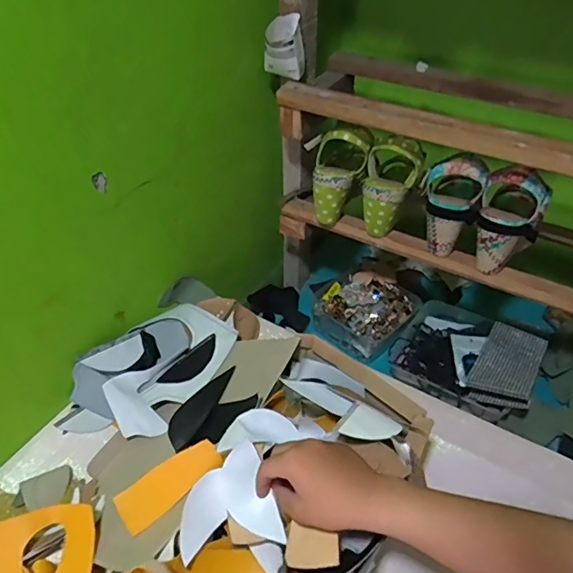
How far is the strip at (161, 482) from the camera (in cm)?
49.7
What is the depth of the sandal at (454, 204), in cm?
71.3
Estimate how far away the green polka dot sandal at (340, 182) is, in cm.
76.6
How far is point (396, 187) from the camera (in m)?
0.704
